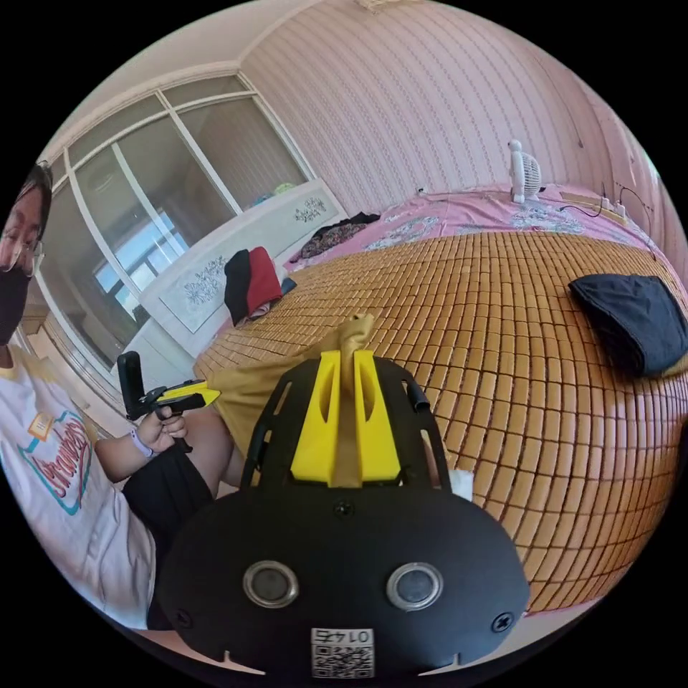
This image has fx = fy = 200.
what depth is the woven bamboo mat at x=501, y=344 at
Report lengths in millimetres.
246 millimetres

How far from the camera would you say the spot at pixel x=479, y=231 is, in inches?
19.7 inches

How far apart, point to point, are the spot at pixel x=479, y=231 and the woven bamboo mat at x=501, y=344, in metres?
0.502 metres

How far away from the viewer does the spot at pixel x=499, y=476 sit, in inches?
5.8 inches

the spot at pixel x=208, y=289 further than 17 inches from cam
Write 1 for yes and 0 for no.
1

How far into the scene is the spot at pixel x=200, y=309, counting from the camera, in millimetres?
1049 millimetres

